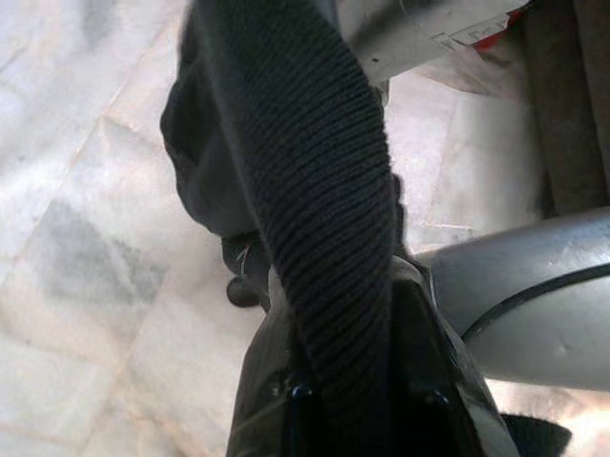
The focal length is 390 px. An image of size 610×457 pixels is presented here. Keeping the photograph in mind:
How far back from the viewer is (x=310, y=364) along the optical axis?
0.058m

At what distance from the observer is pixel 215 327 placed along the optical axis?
2.392ft

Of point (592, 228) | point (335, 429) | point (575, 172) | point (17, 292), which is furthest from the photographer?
point (575, 172)

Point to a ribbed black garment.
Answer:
(315, 219)

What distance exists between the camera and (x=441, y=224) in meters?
0.877

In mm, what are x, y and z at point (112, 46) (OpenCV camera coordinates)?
(-385, -361, 758)

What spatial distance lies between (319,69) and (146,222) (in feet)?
2.400

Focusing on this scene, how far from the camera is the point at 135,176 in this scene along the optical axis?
733 mm

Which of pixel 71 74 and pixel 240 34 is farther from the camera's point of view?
pixel 71 74

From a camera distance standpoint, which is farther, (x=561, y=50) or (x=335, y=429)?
(x=561, y=50)

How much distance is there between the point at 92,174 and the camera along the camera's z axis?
28.31 inches

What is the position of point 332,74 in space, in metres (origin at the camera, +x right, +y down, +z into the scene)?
(0.004, -0.024, 0.061)

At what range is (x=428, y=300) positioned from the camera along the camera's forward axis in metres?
0.067

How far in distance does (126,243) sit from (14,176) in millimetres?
228

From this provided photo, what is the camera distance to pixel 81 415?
2.194ft

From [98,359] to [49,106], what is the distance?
478 millimetres

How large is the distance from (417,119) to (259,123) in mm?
905

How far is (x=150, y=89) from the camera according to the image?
2.493 ft
